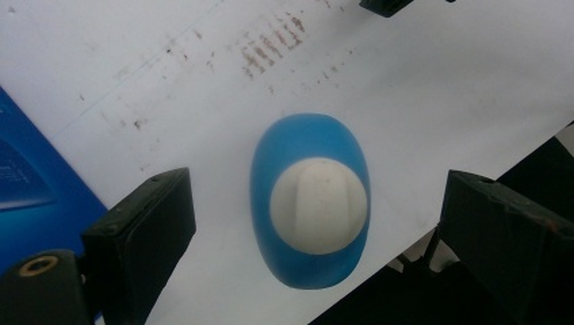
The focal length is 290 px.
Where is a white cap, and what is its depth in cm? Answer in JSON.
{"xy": [318, 206], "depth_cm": 9.0}
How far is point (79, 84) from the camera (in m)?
0.278
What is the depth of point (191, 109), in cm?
28.0
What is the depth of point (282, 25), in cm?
27.8
